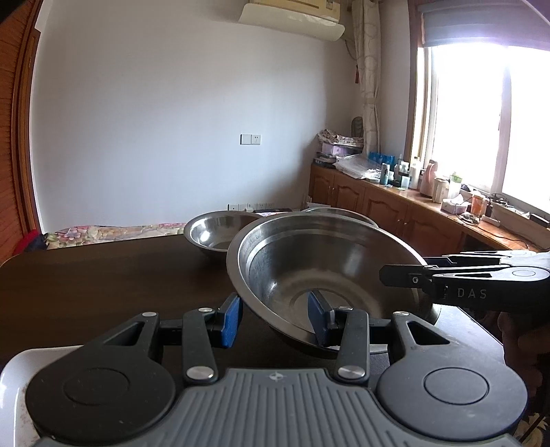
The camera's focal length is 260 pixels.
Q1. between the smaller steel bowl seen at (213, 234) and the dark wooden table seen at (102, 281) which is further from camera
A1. I'd go with the smaller steel bowl.

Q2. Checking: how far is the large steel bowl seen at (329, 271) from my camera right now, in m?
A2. About 0.22 meters from the camera.

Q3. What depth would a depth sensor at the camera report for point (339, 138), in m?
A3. I'd say 2.03 meters.

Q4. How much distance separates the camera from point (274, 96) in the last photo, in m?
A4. It's about 2.03 meters away.

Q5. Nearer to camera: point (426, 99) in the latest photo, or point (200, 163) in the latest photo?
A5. Closer: point (426, 99) in the latest photo

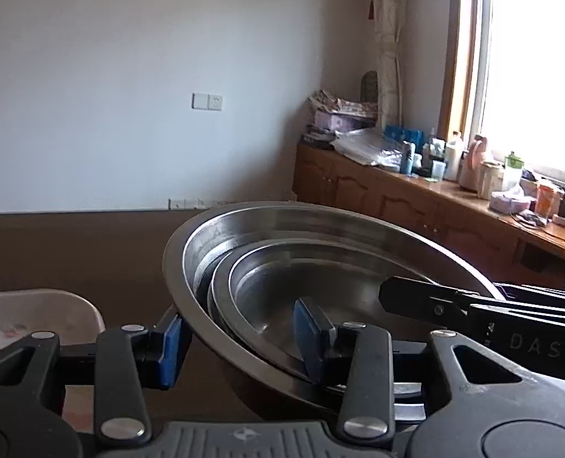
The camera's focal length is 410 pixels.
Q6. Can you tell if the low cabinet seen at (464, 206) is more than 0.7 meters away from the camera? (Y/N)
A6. Y

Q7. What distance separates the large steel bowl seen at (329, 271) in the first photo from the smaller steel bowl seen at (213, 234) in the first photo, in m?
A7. Around 0.22 meters.

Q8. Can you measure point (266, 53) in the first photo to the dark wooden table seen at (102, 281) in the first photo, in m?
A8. It comes to 2.31 meters.

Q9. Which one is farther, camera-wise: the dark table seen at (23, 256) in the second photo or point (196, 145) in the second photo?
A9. Point (196, 145) in the second photo is the farther one.

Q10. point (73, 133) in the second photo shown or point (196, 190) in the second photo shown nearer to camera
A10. Pretty sure it's point (73, 133) in the second photo shown.

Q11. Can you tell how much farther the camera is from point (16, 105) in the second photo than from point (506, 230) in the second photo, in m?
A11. 0.56 meters farther.

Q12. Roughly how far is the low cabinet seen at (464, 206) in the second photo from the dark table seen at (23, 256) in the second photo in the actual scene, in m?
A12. Just about 1.42 meters.

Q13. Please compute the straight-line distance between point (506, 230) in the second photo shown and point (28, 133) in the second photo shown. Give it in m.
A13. My estimate is 2.33 meters.

